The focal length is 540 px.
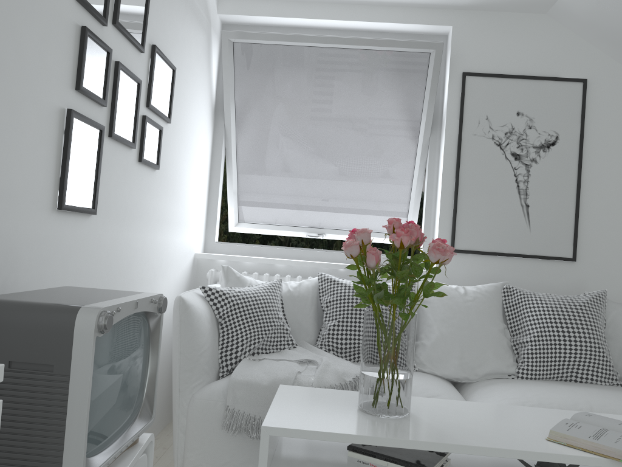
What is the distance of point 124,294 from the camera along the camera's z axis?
1.34m

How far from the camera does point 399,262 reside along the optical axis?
1.56 meters

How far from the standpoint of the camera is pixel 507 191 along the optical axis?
316 cm

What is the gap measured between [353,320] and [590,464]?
1.38 metres

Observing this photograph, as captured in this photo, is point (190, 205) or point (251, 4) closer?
point (190, 205)

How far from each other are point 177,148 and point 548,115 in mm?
2130

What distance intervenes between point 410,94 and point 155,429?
92.8 inches

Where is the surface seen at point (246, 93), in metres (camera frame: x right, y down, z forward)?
(-0.40, -0.87, 3.35)

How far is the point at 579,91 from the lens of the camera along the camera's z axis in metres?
3.16

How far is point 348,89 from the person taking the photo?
3.28 meters

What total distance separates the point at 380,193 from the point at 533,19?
1.37m

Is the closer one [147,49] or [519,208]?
[147,49]

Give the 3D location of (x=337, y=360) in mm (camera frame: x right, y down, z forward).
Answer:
(119, 573, 2424)

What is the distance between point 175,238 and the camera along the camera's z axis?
2788mm

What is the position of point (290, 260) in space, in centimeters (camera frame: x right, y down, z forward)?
(-12, 16, 316)

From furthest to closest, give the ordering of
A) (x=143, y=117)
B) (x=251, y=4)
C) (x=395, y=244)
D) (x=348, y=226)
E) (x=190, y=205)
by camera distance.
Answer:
(x=348, y=226)
(x=251, y=4)
(x=190, y=205)
(x=143, y=117)
(x=395, y=244)

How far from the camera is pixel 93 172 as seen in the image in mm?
1806

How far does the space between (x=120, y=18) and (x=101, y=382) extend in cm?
137

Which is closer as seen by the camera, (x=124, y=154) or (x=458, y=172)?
(x=124, y=154)

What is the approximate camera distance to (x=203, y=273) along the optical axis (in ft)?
10.7

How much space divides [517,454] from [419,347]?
1226 mm

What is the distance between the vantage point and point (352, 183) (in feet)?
11.7

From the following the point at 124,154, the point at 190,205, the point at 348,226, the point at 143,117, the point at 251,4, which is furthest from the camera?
the point at 348,226
